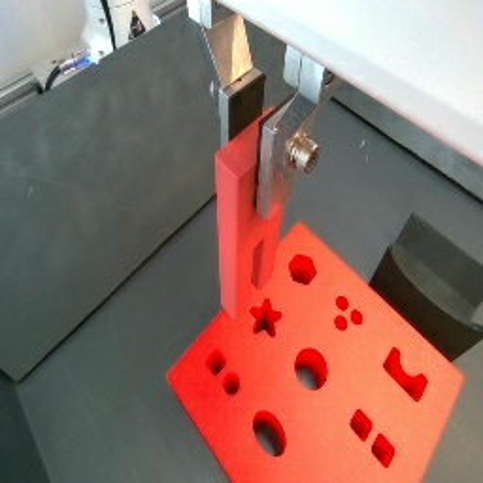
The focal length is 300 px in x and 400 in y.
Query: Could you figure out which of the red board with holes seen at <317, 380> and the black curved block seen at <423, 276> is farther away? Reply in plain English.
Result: The black curved block sits farther back.
